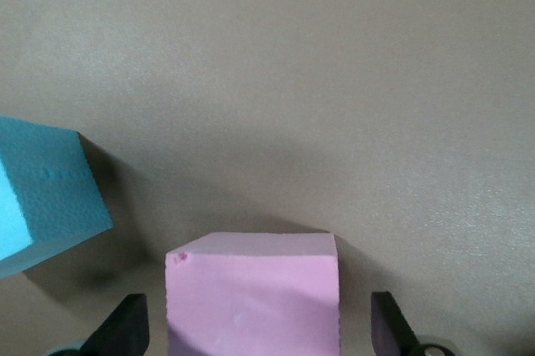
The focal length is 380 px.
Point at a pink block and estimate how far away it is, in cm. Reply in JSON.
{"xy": [253, 299], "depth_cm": 13.5}
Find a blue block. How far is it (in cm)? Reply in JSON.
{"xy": [37, 206], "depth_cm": 15.9}
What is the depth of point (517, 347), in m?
0.179
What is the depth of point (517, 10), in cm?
19.0
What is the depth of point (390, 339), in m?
0.121
